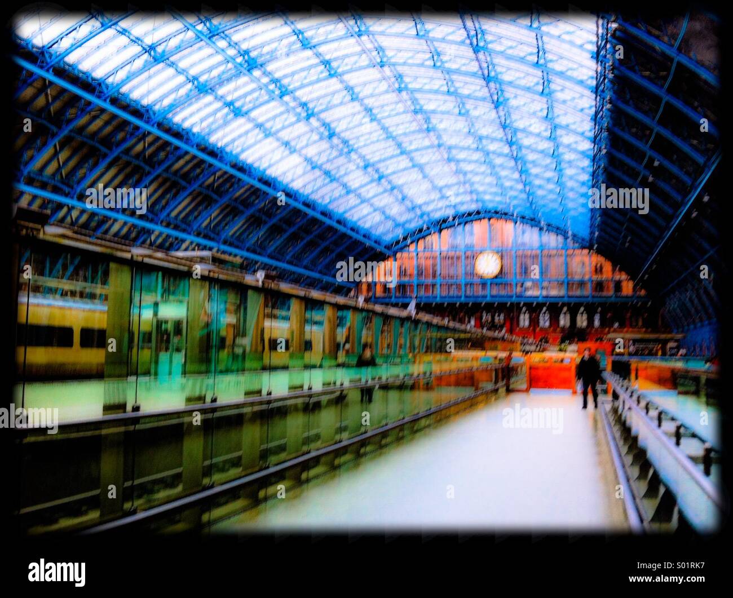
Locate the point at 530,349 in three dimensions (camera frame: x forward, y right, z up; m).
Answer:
(45.06, 11.60, -3.58)

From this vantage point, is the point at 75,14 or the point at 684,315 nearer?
the point at 75,14

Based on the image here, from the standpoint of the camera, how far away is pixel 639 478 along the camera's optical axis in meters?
7.44

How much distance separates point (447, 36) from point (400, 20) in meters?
2.86

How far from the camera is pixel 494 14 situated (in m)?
4.60

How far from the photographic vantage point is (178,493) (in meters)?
5.48

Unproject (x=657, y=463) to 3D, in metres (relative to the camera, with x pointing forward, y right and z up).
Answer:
(6.21, 2.83, -1.60)

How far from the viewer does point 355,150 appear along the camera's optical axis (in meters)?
44.6

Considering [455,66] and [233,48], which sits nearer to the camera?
[233,48]

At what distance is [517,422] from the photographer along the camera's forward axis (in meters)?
14.3

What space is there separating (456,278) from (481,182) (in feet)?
39.6

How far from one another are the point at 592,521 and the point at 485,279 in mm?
58510

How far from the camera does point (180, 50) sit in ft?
87.8

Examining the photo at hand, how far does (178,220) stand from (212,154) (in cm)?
721

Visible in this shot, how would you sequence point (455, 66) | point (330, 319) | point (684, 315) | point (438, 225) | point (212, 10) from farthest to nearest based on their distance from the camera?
point (438, 225) > point (684, 315) > point (455, 66) > point (330, 319) > point (212, 10)

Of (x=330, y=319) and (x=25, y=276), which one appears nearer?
(x=25, y=276)

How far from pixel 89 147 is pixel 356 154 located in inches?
747

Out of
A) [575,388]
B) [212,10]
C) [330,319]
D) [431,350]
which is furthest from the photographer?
[575,388]

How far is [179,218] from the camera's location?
42406mm

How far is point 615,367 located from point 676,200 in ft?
27.6

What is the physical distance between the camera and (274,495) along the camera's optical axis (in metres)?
7.16

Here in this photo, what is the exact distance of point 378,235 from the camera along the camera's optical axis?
210ft

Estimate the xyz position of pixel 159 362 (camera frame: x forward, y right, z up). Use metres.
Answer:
(5.44, -1.76, -0.54)
